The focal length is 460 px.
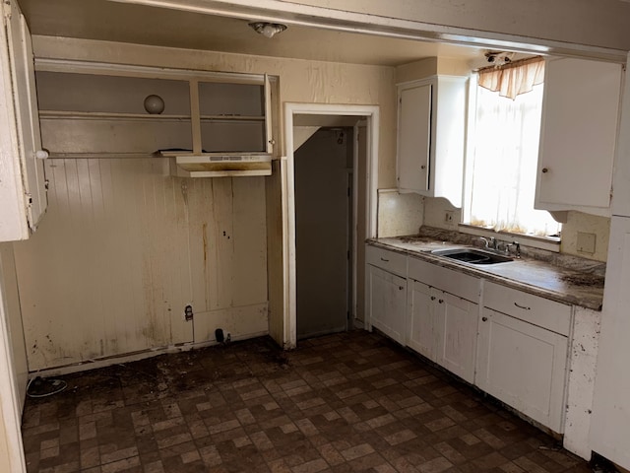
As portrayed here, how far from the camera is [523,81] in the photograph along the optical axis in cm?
323

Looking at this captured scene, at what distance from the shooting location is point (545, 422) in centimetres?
260

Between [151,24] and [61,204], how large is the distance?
1478mm

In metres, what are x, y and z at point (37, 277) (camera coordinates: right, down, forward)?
(-2.01, 0.30, 3.33)

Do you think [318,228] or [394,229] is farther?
[318,228]

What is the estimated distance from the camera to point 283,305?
3861 mm

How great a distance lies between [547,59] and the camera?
107 inches

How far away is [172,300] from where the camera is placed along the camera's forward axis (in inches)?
150

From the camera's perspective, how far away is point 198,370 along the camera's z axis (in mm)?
3568

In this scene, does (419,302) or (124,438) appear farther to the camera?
(419,302)

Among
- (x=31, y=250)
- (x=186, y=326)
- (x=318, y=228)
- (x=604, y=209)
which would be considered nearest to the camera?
(x=604, y=209)

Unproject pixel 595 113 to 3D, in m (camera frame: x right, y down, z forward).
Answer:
(1.54, -0.68, 2.53)

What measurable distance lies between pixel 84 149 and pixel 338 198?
99.3 inches

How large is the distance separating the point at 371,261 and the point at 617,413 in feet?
7.23

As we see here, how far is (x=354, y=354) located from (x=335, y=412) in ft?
2.98

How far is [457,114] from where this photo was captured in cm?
375

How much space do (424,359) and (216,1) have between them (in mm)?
3108

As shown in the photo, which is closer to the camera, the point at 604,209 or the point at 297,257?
the point at 604,209

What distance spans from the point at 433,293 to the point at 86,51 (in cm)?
294

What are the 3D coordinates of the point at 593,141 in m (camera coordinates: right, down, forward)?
(1.55, -0.53, 2.56)

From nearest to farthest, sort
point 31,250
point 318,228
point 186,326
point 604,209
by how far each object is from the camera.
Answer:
point 604,209, point 31,250, point 186,326, point 318,228

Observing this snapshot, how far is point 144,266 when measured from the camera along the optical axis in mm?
3658

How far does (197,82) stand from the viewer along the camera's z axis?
3236 mm
